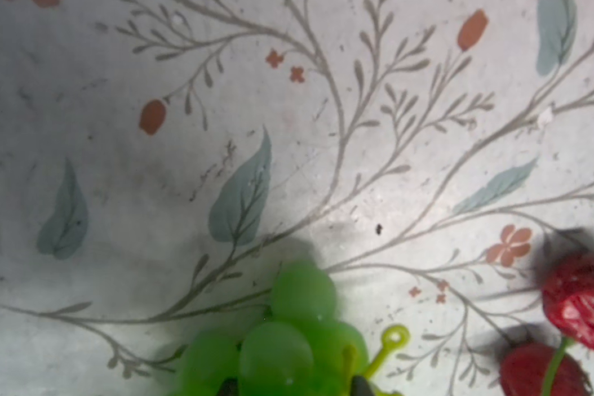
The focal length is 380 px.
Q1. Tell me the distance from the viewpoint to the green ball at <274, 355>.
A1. About 8.9cm from the camera.

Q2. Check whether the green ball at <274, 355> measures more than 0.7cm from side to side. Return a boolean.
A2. true

